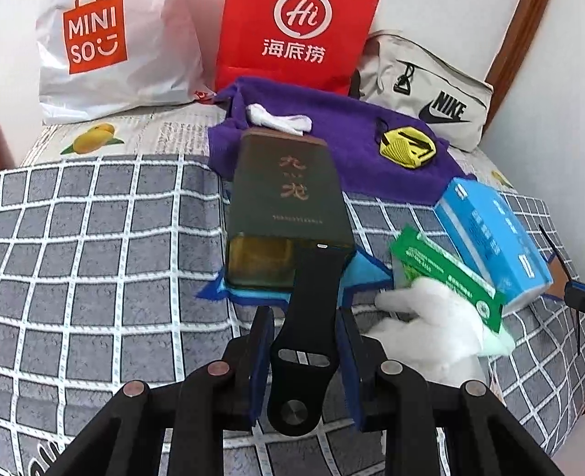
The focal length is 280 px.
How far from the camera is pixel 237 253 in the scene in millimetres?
167

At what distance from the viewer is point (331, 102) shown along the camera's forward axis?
1.354 ft

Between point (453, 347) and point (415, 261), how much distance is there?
0.296ft

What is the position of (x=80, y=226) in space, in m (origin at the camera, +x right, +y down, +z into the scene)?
(-0.181, -0.011, 0.190)

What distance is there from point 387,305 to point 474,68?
29.98 inches

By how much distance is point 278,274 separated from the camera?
0.19 metres

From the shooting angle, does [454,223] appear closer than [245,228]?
No

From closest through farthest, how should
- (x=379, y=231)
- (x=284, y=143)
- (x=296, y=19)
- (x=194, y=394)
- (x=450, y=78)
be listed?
(x=194, y=394), (x=284, y=143), (x=379, y=231), (x=296, y=19), (x=450, y=78)

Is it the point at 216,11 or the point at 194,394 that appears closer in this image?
the point at 194,394

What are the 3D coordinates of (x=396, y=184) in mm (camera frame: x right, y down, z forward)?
(115, -60, 294)

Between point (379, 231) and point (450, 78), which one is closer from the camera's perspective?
point (379, 231)

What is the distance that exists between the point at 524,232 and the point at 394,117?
11.39 inches

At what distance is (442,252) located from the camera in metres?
0.23

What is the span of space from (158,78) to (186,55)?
0.05 metres

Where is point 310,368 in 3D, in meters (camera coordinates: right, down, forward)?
(0.007, 0.049, 0.098)

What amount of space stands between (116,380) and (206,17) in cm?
53.0

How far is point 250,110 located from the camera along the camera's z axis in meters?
0.33

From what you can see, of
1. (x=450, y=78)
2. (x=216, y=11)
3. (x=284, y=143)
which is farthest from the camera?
(x=450, y=78)

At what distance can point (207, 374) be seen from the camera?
0.07 meters

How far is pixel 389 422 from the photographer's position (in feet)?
0.21

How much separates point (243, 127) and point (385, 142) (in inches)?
7.83

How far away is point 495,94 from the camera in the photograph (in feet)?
1.90

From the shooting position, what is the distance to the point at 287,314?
4.59 inches
